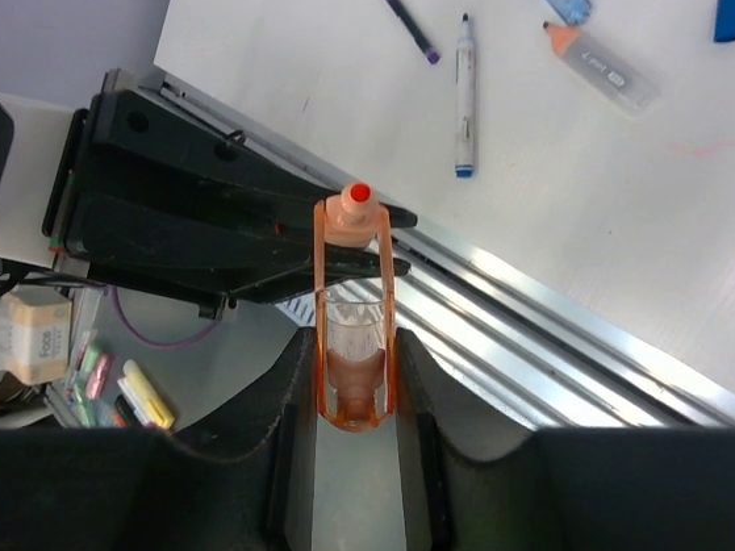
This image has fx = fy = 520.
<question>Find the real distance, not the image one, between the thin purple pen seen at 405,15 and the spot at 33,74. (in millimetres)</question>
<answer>468 mm</answer>
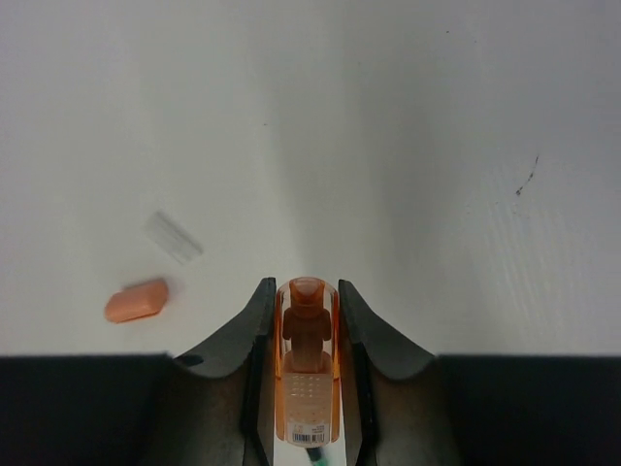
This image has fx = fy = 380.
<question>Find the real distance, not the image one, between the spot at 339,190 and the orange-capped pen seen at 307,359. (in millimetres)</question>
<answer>125 mm</answer>
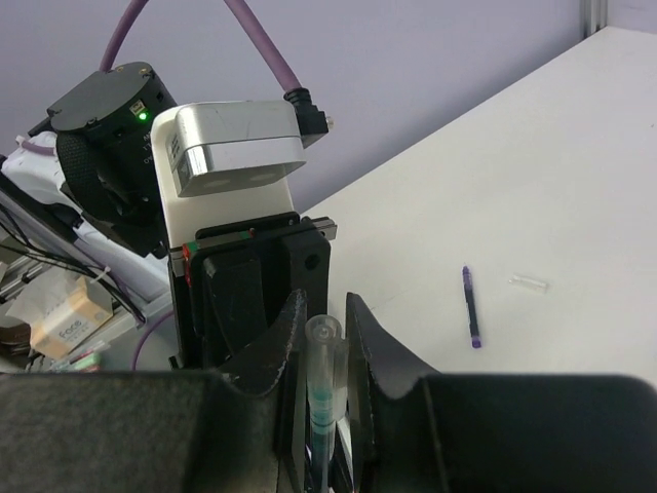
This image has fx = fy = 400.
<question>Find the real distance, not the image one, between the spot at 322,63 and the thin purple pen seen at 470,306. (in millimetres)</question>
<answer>443 mm</answer>
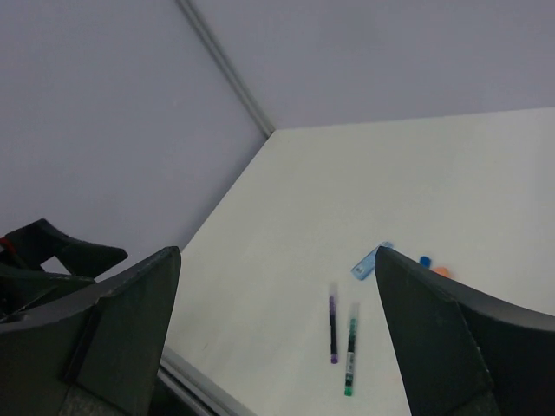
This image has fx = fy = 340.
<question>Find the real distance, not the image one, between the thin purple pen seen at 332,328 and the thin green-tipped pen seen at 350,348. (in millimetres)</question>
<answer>49 mm</answer>
